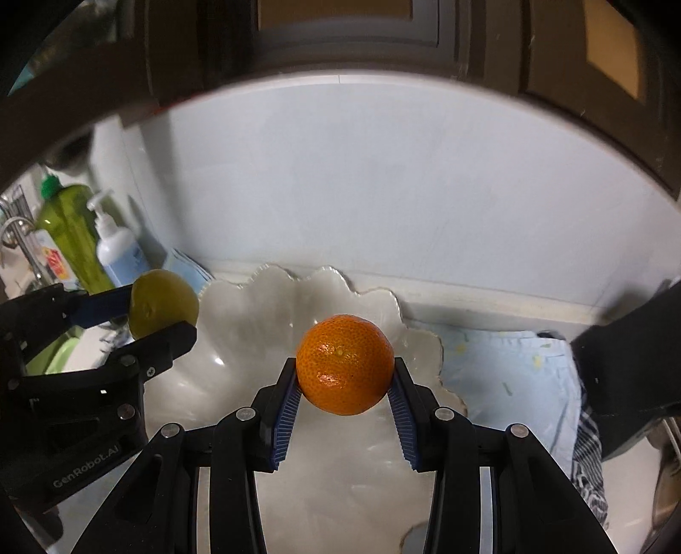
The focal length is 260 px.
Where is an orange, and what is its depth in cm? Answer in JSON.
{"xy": [344, 356], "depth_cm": 9.5}
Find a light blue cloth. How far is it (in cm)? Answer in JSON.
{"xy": [509, 377], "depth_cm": 22.3}
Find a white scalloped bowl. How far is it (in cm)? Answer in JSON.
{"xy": [344, 493], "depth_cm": 16.3}
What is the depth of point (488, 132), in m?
0.144
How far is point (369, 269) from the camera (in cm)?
26.3
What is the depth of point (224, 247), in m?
0.274
